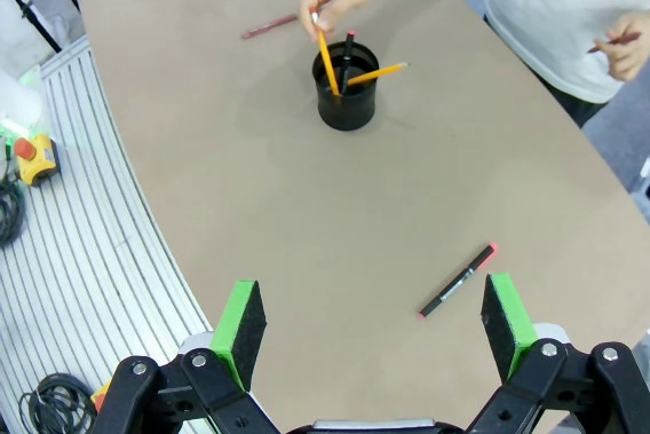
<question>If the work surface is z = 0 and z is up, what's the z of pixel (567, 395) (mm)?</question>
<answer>430 millimetres</answer>
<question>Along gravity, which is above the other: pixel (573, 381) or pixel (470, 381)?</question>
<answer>pixel (573, 381)</answer>
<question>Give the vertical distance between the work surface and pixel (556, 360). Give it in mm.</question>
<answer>434 millimetres</answer>
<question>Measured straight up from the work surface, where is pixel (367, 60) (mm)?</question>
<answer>87 millimetres</answer>
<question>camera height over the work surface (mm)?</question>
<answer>530 millimetres</answer>
